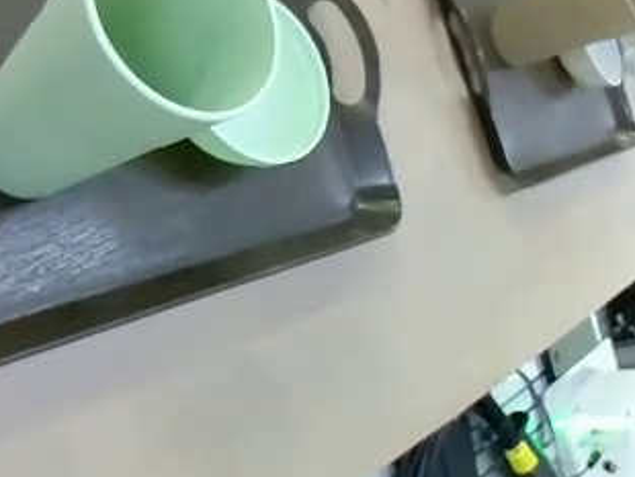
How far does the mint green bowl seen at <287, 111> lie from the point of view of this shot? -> 18.2 in
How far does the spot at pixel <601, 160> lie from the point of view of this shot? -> 35.4 in
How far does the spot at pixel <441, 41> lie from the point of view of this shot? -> 27.2 in
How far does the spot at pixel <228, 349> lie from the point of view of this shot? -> 17.6 in
